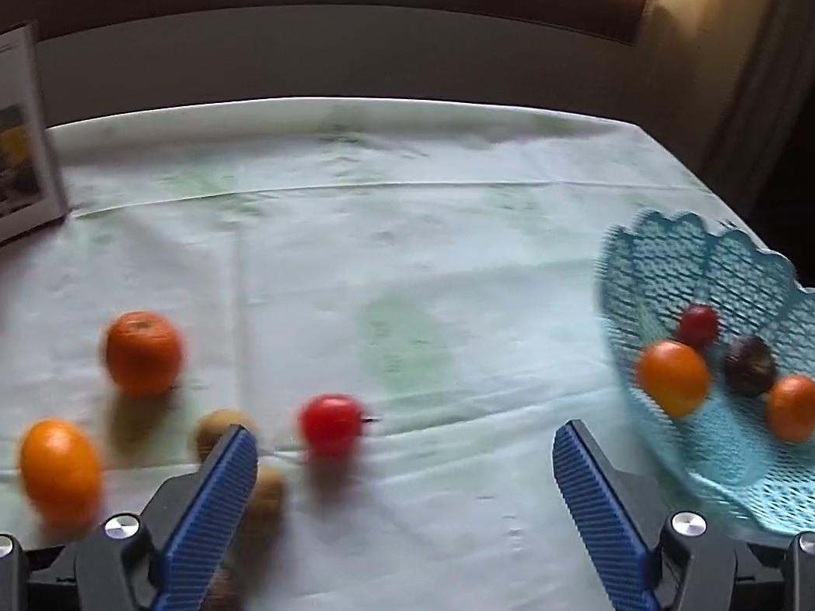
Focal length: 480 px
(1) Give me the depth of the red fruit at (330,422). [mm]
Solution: 176 mm
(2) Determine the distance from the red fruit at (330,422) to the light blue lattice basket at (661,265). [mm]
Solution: 215 mm
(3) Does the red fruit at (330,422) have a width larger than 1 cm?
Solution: yes
